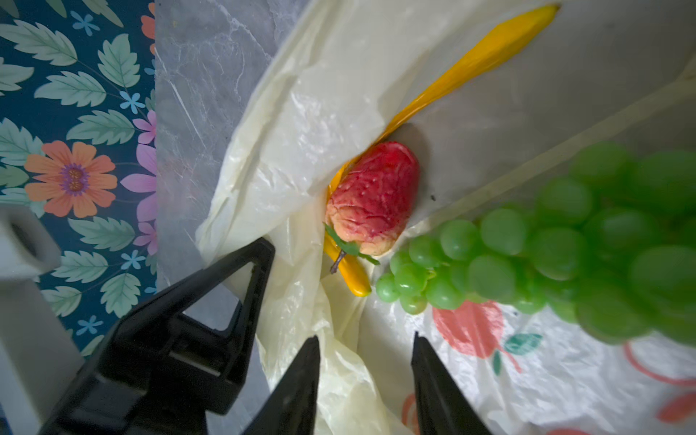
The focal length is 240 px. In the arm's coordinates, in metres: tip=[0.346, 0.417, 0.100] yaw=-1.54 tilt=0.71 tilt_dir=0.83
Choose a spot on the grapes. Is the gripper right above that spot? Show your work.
Grapes: at (527, 256)
Going straight down, the gripper lands at: (412, 304)
Gap right in the image ≈ 0.055 m
Gap up in the image ≈ 0.035 m
Image right, in the arm's axes = (cos(yaw), sin(yaw)) = (cos(-1.54), sin(-1.54)) = (0.031, -1.000)
Image up, in the arm's axes = (-sin(yaw), cos(yaw)) = (1.000, 0.031)
Move = gap right × image right + gap up × image up = 0.055 × (0.031, -1.000) + 0.035 × (1.000, 0.031) = (0.037, -0.054) m
New position = tip + move = (0.346, 0.417) + (0.037, -0.054) = (0.383, 0.363) m
Length of the move = √(0.037² + (-0.054)²) = 0.065 m
Lined up (within 0.02 m)? 0.065 ≥ 0.02, so no
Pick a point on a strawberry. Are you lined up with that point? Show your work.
Strawberry: at (372, 196)
Going straight down, the gripper lands at: (412, 304)
Gap right in the image ≈ -0.016 m
Gap up in the image ≈ 0.061 m
Image right, in the arm's axes = (cos(yaw), sin(yaw)) = (cos(-1.54), sin(-1.54)) = (0.031, -1.000)
Image up, in the arm's axes = (-sin(yaw), cos(yaw)) = (1.000, 0.031)
Move = gap right × image right + gap up × image up = -0.016 × (0.031, -1.000) + 0.061 × (1.000, 0.031) = (0.061, 0.018) m
New position = tip + move = (0.346, 0.417) + (0.061, 0.018) = (0.407, 0.435) m
Length of the move = √(0.061² + 0.018²) = 0.064 m
Lined up (within 0.02 m)? 0.064 ≥ 0.02, so no
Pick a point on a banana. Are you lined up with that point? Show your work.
Banana: at (470, 63)
Going straight down, the gripper lands at: (412, 304)
Gap right in the image ≈ 0.032 m
Gap up in the image ≈ 0.123 m
Image right, in the arm's axes = (cos(yaw), sin(yaw)) = (cos(-1.54), sin(-1.54)) = (0.031, -1.000)
Image up, in the arm's axes = (-sin(yaw), cos(yaw)) = (1.000, 0.031)
Move = gap right × image right + gap up × image up = 0.032 × (0.031, -1.000) + 0.123 × (1.000, 0.031) = (0.124, -0.028) m
New position = tip + move = (0.346, 0.417) + (0.124, -0.028) = (0.470, 0.389) m
Length of the move = √(0.124² + (-0.028)²) = 0.127 m
Lined up (within 0.02 m)? 0.127 ≥ 0.02, so no
